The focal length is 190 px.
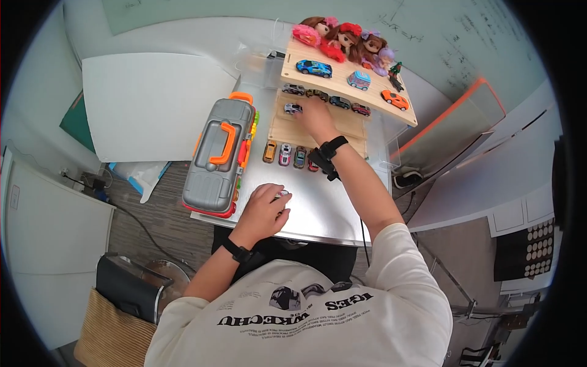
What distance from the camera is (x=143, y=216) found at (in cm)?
103.8

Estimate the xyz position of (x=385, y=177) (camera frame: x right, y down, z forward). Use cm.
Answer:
(35.5, -2.3, 57.4)

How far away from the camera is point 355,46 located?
325 millimetres

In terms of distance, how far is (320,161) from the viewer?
17.23 inches

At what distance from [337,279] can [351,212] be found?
231mm

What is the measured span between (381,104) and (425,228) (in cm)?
154.3

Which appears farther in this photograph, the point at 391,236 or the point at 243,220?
the point at 243,220

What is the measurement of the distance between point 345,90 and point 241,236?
1.243ft

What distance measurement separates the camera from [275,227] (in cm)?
42.2

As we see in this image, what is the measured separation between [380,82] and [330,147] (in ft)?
0.703

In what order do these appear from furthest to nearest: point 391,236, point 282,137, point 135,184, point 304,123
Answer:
point 135,184
point 282,137
point 304,123
point 391,236

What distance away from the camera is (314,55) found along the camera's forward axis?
0.336 metres

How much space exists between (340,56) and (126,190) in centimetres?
145.7

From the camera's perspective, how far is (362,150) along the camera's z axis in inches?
22.54

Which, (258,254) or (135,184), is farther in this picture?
(135,184)

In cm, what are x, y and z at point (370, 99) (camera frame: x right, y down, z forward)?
(18.4, -17.5, 33.0)

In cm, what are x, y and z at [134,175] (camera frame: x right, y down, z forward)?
(-105.4, -6.0, 104.5)

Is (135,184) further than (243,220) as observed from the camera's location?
Yes

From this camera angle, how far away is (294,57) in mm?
324

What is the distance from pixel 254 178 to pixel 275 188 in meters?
0.076

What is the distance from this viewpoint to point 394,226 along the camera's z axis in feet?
1.004

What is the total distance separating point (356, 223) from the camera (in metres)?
0.509

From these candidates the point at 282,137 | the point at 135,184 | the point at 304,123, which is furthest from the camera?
the point at 135,184
